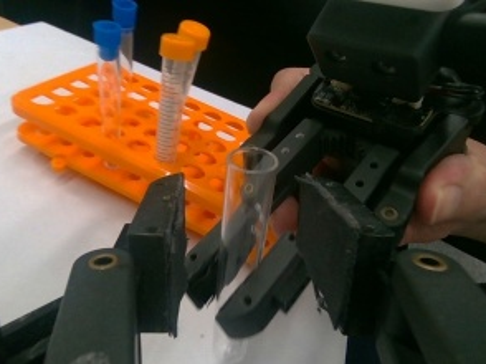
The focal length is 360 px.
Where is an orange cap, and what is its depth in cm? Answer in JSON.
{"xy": [179, 48], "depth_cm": 21.3}
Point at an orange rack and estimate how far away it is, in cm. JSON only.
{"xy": [57, 105], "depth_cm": 28.0}
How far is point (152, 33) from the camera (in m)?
1.114
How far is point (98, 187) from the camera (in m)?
0.292
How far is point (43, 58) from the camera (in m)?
0.435
